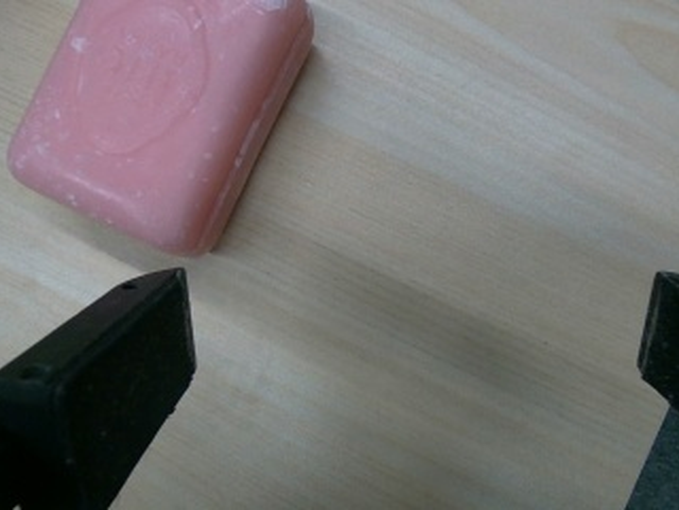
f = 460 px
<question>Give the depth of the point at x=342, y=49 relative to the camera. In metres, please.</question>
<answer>Somewhere near 0.141 m.</answer>
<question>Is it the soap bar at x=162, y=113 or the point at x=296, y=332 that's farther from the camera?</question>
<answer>The point at x=296, y=332, it's more distant.</answer>
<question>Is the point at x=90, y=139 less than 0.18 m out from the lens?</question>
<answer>Yep</answer>
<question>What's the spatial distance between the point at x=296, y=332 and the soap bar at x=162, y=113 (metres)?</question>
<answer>Roughly 0.069 m.</answer>
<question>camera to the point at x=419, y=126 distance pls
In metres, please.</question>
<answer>The depth is 0.137 m.</answer>
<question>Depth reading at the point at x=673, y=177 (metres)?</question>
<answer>The depth is 0.128 m.</answer>
